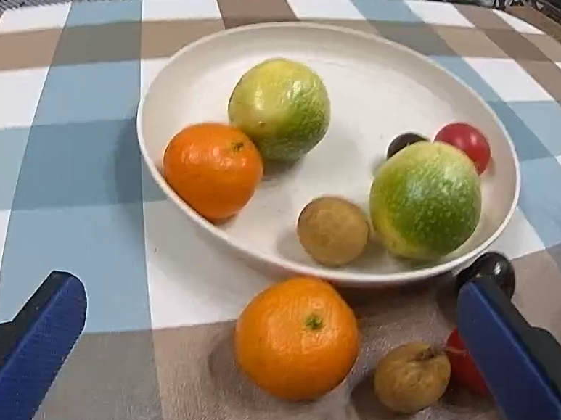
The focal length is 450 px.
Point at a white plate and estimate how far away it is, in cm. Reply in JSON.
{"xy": [385, 90], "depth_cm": 28.4}
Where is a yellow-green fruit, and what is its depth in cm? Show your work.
Location: (281, 106)
Opposite edges: (248, 71), (316, 143)
Apparent size = √((316 − 248)² + (143 − 71)²) = 99 px
Physical size ≈ 4.4 cm
Distance from the camera = focal length × physical size / apparent size = 450 × 4.4 / 99 = 20.0 cm
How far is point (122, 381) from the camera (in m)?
0.133
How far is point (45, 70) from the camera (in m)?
0.272
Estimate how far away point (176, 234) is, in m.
0.187
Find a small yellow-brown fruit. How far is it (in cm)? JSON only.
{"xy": [414, 371], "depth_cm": 12.5}
